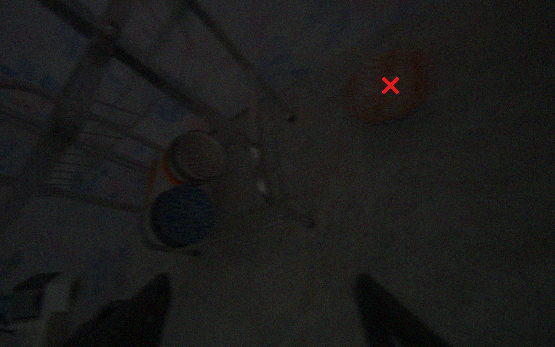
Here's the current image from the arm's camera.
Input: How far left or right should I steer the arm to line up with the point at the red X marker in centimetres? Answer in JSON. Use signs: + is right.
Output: {"right_cm": 22.0}
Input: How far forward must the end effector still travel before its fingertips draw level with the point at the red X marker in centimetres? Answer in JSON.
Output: {"estimate_cm": 29.1}
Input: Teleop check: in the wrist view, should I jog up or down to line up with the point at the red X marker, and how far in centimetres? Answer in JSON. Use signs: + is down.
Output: {"down_cm": -6.5}
